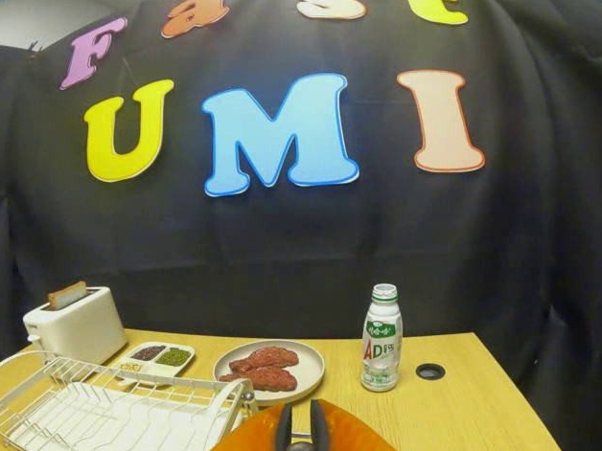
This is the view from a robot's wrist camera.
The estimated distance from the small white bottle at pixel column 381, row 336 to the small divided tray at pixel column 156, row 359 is 443mm.
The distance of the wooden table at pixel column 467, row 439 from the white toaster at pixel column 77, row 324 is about 700mm.
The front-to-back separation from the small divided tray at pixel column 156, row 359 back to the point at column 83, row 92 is 215mm.
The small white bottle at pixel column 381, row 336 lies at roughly 401mm from the camera.
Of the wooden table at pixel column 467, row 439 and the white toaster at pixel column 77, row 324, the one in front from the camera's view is the wooden table.
